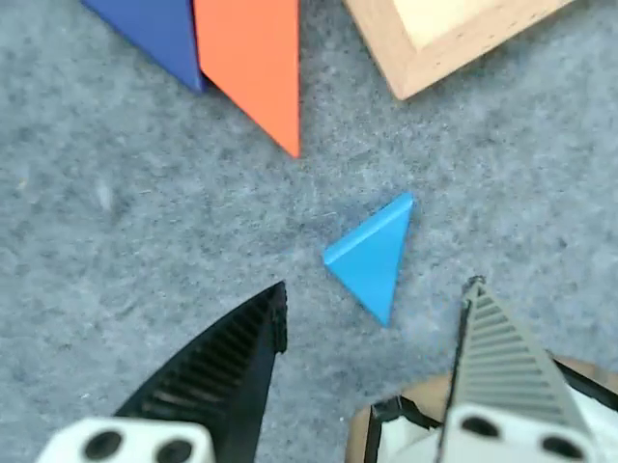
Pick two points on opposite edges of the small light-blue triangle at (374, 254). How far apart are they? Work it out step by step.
Real span ≈ 2.4 cm
Edges: (328, 246), (401, 260)
Span in pixels = √((401 − 328)² + (260 − 246)²) = 74 px
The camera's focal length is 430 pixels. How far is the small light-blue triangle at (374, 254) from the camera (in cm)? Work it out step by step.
Distance = focal length × real span / span in pixels = 430 × 2.4 / 74 = 13.9 cm
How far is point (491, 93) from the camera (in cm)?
12.7
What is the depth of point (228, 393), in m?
0.09
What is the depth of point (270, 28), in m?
0.11
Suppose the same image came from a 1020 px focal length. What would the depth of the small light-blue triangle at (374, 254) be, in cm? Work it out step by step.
Distance = focal length × real span / span in pixels = 1020 × 2.4 / 74 = 33.1 cm
